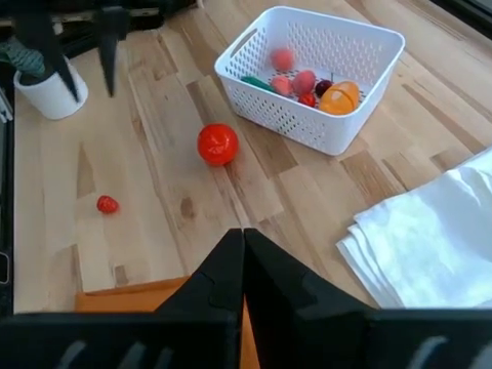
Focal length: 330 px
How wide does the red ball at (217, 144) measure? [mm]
Probably around 53 mm.
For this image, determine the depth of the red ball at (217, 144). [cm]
Estimated at 42.6 cm.
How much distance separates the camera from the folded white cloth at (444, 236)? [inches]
The folded white cloth at (444, 236) sits about 13.1 in away.
